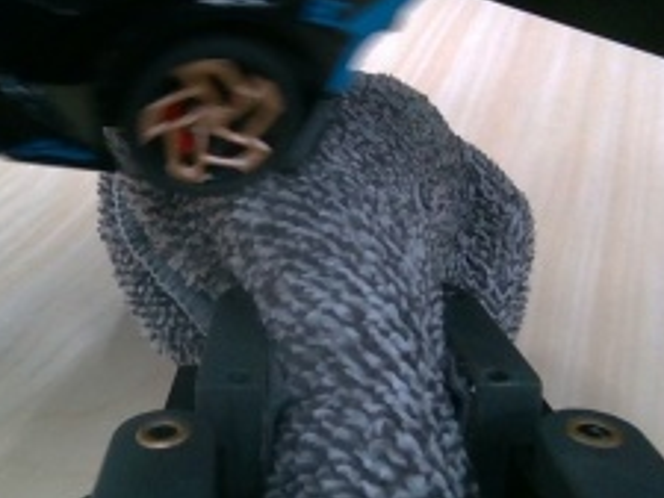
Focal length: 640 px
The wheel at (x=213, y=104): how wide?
Approximately 2.1 centimeters
